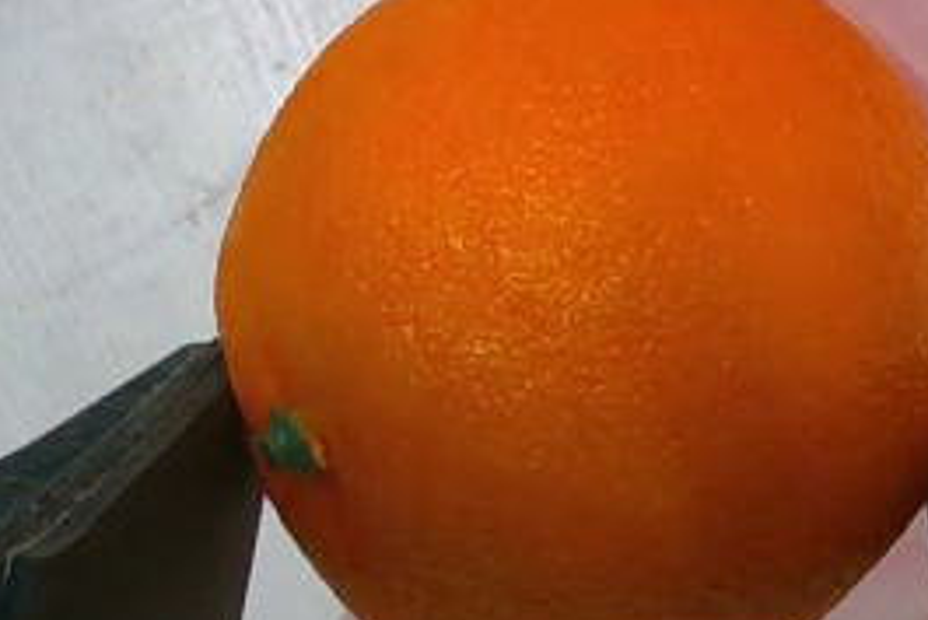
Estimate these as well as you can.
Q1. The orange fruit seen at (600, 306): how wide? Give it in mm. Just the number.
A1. 69

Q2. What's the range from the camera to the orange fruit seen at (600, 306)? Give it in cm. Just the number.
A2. 10.9

